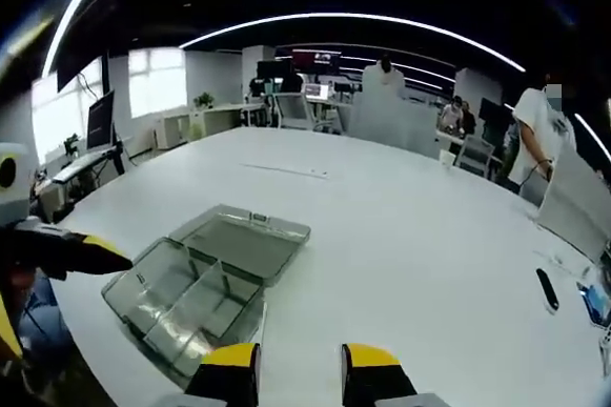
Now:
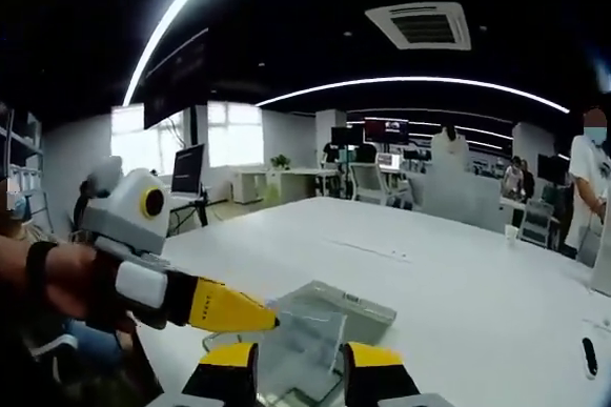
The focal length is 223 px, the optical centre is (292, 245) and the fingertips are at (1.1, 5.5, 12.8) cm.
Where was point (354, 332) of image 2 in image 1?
[262, 254]
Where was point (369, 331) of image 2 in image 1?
[279, 252]
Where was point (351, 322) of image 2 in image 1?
[258, 243]
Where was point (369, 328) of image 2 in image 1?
[279, 248]
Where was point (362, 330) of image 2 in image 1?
[270, 251]
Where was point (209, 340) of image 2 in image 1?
[108, 290]
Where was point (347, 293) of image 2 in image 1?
[254, 213]
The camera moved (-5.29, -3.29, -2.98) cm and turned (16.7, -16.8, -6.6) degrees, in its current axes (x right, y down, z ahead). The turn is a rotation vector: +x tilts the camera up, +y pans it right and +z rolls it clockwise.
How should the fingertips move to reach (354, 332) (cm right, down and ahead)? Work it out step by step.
Match in image 1: (262, 254)
Lens distortion: too large to triangulate
Estimated depth ≈ 29.3 cm
Right of the camera ≈ 9.0 cm
Down from the camera ≈ 12.5 cm
Offset = (right, down, depth) - fingertips = (9.0, 12.5, 29.3) - (1.1, 5.5, 12.8) = (7.9, 7.0, 16.5) cm
Would the fingertips close on that exact spot? no
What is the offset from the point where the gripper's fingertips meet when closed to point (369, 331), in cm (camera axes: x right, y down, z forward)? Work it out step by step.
Match in image 1: (279, 252)
Lens distortion: too large to triangulate
Estimated depth ≈ 29.1 cm
Right of the camera ≈ 11.2 cm
Down from the camera ≈ 12.5 cm
Offset = (right, down, depth) - fingertips = (11.2, 12.5, 29.1) - (1.1, 5.5, 12.8) = (10.1, 7.0, 16.3) cm
Would the fingertips close on that exact spot? no
